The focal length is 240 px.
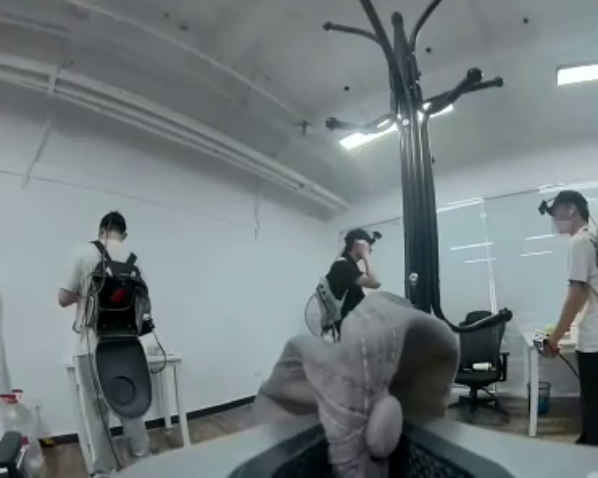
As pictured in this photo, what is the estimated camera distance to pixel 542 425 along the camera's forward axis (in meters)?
0.94

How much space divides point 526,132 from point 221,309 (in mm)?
4383

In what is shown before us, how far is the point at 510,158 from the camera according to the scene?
7.739 feet

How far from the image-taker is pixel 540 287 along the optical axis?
5.769ft

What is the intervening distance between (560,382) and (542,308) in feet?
2.83

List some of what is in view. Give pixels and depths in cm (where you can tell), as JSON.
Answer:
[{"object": "coat rack", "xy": [406, 156], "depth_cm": 35.0}, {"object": "cap", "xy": [426, 356]}]

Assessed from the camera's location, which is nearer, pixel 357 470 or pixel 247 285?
pixel 357 470

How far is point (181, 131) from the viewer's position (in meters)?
2.39

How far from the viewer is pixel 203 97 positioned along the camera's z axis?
2801 millimetres

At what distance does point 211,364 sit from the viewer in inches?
95.58

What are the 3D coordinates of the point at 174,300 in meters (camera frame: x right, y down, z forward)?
(-1.281, 0.573, 2.413)

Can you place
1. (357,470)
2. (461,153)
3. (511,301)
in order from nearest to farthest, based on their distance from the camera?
(357,470)
(511,301)
(461,153)

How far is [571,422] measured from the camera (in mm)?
796

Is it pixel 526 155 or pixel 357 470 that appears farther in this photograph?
pixel 526 155

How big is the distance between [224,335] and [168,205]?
1523 mm

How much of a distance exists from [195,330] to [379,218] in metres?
2.86

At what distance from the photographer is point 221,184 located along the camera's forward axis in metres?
3.11

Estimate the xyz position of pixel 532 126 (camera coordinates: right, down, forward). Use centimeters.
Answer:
(285.8, -168.2, 219.5)
